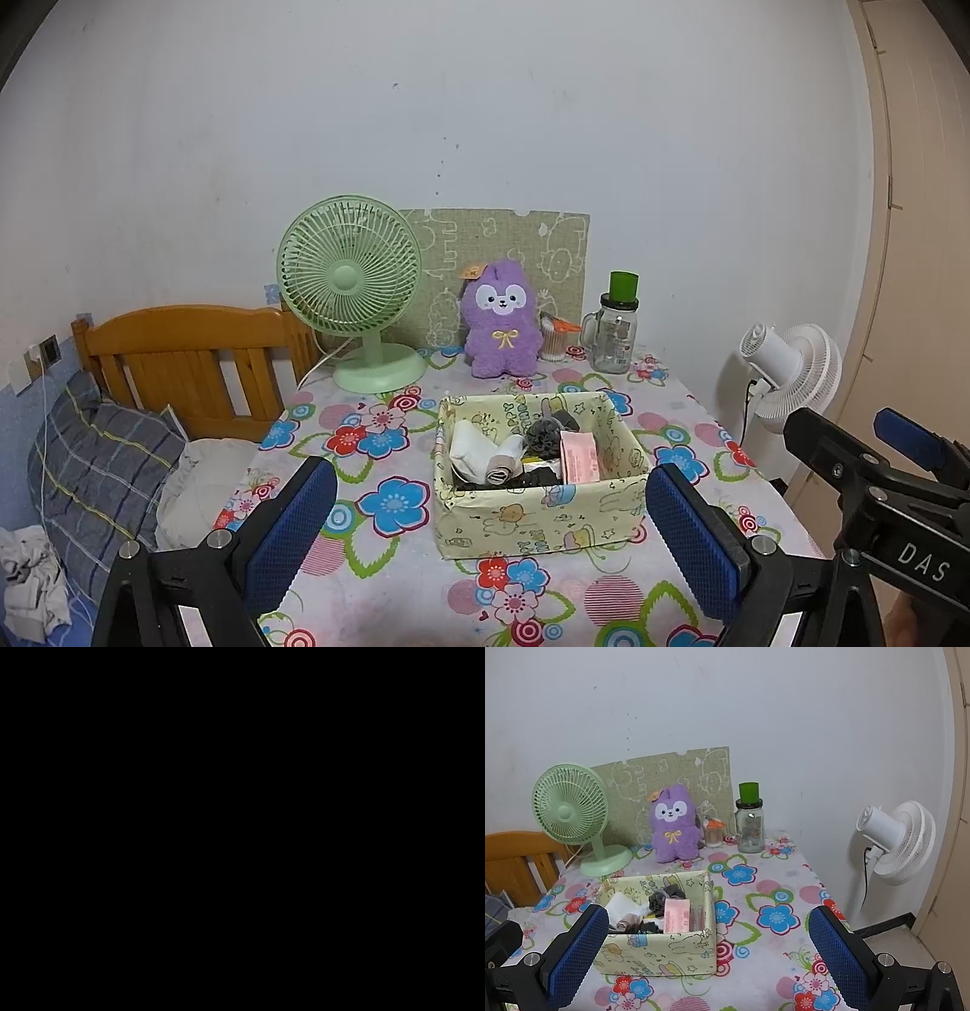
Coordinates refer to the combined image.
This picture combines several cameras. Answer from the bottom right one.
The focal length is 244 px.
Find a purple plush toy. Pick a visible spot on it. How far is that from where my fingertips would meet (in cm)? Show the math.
Where the fingertips would meet: at (709, 905), depth ≈ 12.9 cm
Purple plush toy: at (673, 824), depth ≈ 65.4 cm
Forward = object depth - fingertip depth = 65.4 - 12.9 = 52.5 cm
Right of the fingertips ≈ -9.4 cm
Down from the fingertips ≈ -7.3 cm
Straight-line distance = sqrt(forward^2 + right^2 + down^2) = sqrt(52.5^2 + (-9.4)^2 + (-7.3)^2) = 53.8 cm
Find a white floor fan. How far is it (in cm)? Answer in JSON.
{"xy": [896, 839], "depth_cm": 59.6}
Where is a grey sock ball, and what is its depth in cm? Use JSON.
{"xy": [657, 899], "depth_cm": 37.5}
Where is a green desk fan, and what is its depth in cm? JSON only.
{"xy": [571, 812], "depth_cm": 51.5}
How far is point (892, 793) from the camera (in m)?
0.736
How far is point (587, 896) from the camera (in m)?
0.546
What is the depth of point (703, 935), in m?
0.287
